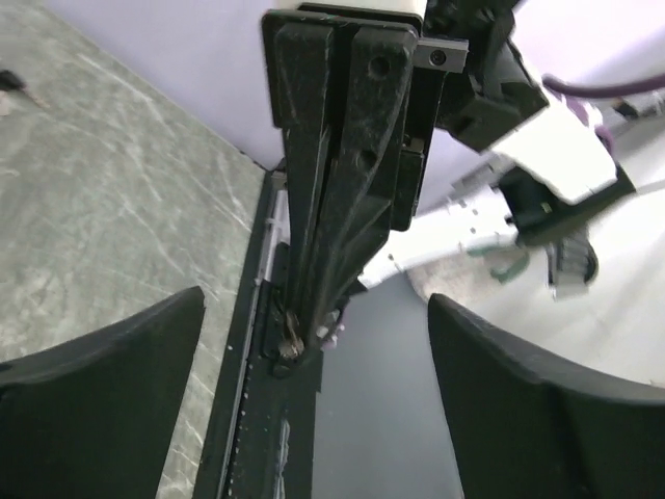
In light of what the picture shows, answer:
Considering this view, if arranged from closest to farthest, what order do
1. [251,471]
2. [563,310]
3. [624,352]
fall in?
[251,471] → [563,310] → [624,352]

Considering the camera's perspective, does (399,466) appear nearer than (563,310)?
Yes

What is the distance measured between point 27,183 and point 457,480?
2.635 feet

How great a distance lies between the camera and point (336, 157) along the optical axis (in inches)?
6.42

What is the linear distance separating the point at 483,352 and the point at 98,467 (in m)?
0.086

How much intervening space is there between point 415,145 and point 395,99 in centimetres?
4.1

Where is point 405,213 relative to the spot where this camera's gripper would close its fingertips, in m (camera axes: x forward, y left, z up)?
(0.057, -0.044, 0.037)

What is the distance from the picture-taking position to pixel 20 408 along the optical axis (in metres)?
0.061

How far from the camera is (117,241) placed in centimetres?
46.0

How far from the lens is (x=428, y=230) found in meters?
0.483

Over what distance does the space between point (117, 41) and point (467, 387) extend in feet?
2.246

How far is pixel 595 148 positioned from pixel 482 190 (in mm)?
137

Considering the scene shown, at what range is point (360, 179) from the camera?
15.8 cm

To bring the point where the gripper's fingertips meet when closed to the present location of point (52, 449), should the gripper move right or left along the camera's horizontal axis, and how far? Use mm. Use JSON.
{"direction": "left", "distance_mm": 42}

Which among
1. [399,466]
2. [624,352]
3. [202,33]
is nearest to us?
[202,33]

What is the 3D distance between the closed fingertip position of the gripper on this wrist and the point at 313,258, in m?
0.021

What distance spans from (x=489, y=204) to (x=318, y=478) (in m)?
0.400

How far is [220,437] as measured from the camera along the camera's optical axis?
450 millimetres

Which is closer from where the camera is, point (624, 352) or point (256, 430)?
point (256, 430)

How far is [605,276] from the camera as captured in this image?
119.6 centimetres

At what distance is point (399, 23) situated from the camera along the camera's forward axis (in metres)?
0.146

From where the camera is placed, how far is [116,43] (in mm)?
585

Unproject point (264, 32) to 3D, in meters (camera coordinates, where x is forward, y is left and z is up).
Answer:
(0.156, 0.026, 0.085)

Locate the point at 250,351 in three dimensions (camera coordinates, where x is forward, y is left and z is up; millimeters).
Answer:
(527, 104, -129)

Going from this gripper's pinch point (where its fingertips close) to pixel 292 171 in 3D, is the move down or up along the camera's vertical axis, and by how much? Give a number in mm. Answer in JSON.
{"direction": "up", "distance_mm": 50}

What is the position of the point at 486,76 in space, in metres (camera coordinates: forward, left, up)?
(0.241, -0.093, 0.105)
